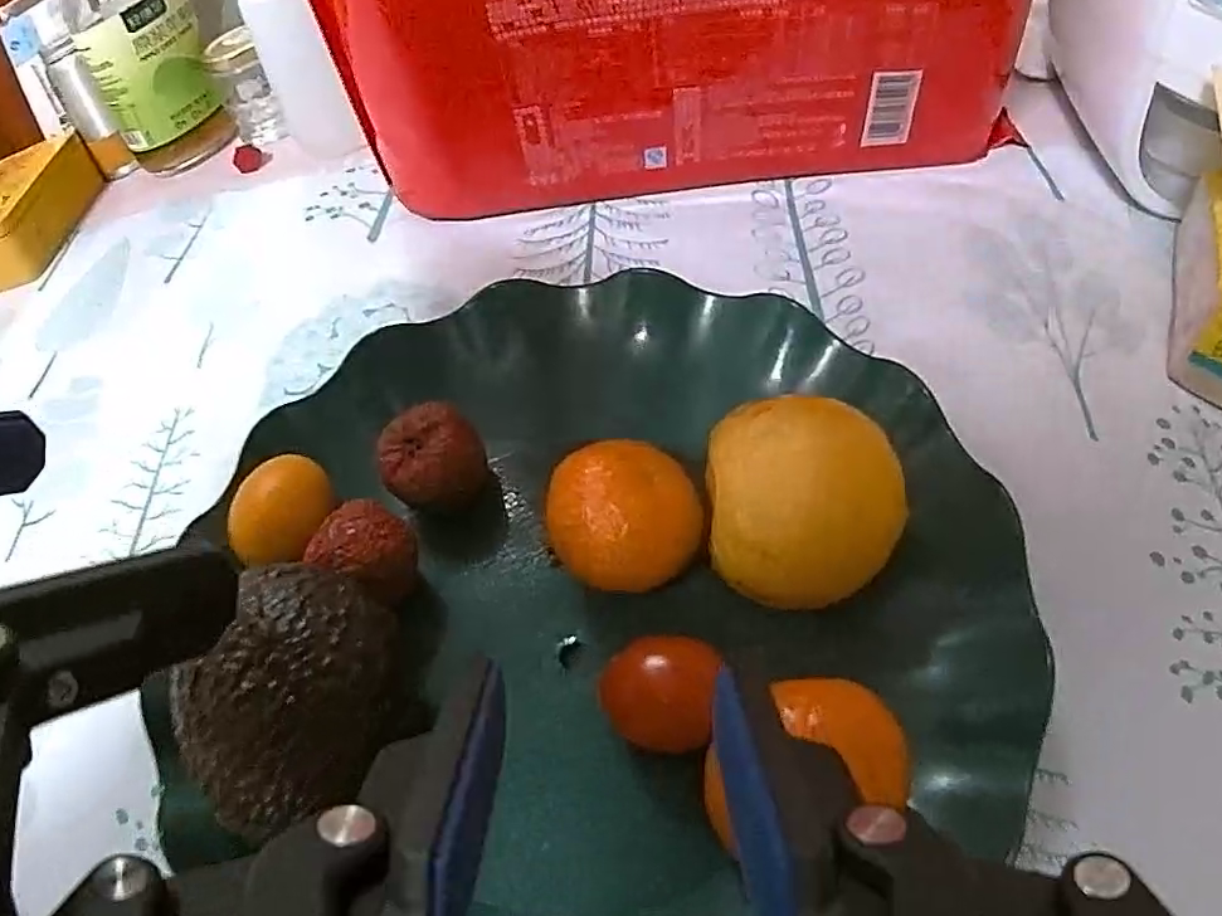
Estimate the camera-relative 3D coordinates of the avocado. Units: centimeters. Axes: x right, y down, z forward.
(-6.8, 5.0, 14.7)
